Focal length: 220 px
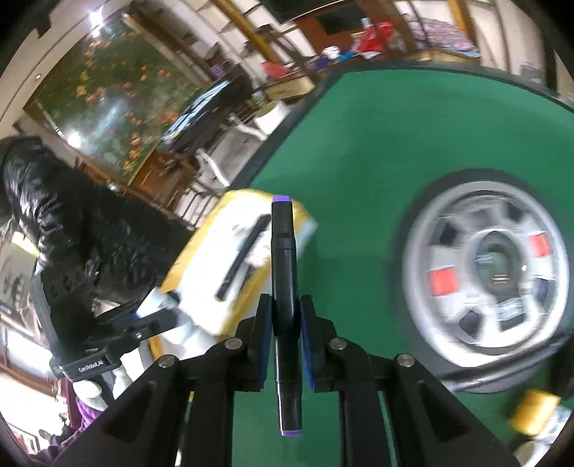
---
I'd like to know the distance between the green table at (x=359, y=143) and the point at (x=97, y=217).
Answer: About 62.9 cm
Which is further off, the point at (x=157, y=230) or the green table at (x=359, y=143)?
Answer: The point at (x=157, y=230)
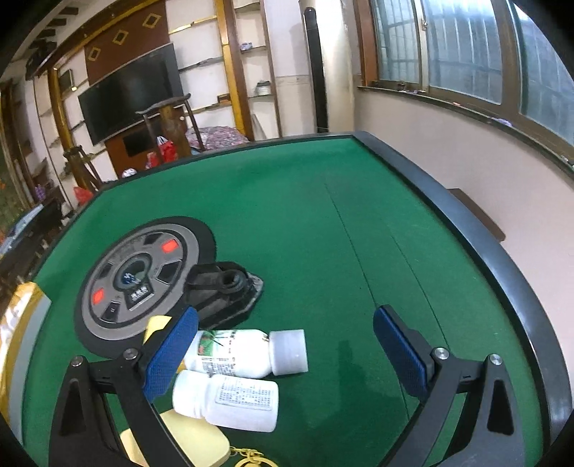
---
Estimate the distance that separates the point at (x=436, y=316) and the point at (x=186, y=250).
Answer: About 26.5 cm
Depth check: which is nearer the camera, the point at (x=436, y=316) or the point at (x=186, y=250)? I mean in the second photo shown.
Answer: The point at (x=436, y=316)
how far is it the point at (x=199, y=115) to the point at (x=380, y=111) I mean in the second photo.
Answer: About 165.4 cm
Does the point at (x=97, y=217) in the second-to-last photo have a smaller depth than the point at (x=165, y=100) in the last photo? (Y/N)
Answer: Y
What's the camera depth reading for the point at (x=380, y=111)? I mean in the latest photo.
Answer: About 136.1 cm
